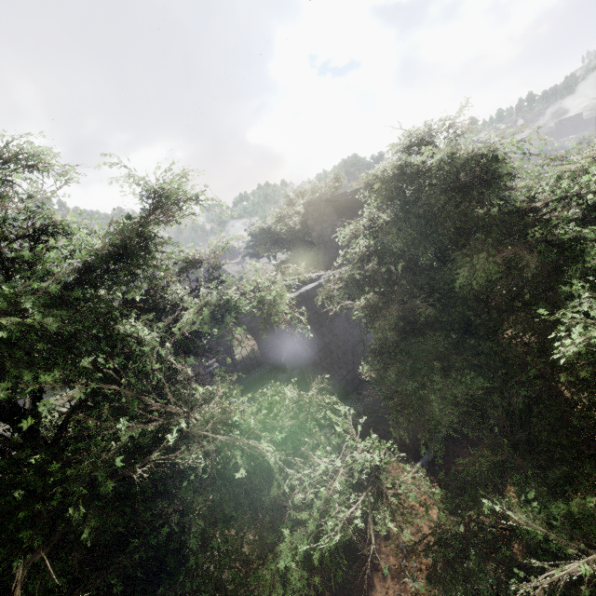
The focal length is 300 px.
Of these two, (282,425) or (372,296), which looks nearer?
(282,425)

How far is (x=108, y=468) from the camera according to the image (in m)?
2.33

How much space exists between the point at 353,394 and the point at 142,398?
1062 centimetres

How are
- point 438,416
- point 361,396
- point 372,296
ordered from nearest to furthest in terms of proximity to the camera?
1. point 438,416
2. point 372,296
3. point 361,396

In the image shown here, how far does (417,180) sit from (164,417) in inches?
243

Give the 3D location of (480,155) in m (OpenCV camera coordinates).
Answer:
(2.88, -2.23, 4.68)

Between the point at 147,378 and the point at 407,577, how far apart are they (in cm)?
687

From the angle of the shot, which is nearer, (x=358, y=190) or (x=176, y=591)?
(x=176, y=591)

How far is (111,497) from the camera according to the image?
2291mm

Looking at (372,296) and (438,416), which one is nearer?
(438,416)

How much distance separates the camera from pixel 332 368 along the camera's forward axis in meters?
12.1

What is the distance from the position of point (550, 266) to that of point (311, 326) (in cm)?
811

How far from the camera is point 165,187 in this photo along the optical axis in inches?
155

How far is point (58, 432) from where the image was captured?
16.5 feet

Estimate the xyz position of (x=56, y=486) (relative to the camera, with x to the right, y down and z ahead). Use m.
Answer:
(-2.42, 1.88, 2.98)

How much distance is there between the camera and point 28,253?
10.6 ft

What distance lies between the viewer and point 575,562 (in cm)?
206

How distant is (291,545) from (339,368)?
10.1 m

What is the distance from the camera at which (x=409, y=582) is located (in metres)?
6.28

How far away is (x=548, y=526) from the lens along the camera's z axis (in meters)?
3.59

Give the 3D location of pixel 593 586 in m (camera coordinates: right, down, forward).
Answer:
(3.31, 3.23, 3.34)

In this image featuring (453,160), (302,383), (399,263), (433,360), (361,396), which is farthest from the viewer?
(361,396)

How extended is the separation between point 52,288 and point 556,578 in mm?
4953
